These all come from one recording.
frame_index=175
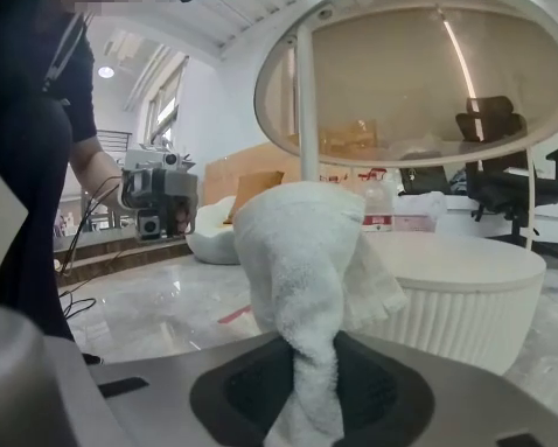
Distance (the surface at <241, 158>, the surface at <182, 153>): 60.8 inches
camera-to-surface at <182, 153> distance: 109.4 inches
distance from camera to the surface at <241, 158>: 74.4 inches
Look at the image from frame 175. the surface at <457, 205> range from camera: 33.4 inches
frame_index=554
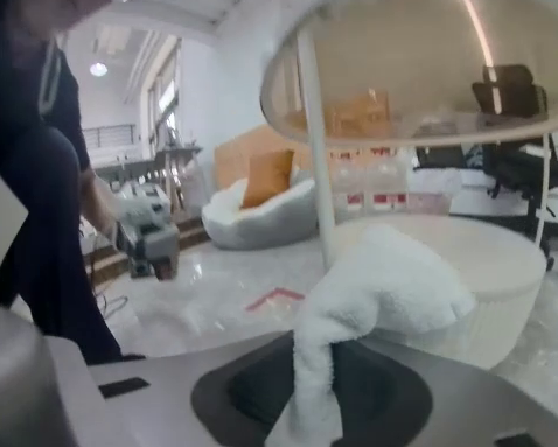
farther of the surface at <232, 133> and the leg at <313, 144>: The surface at <232, 133>
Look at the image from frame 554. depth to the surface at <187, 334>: 15.8 inches
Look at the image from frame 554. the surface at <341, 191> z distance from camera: 41.8 inches
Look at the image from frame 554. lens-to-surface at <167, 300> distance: 23.5 inches
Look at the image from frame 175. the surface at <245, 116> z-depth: 76.9 inches
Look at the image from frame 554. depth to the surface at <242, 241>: 41.8 inches
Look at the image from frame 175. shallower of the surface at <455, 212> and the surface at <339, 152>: The surface at <339, 152>
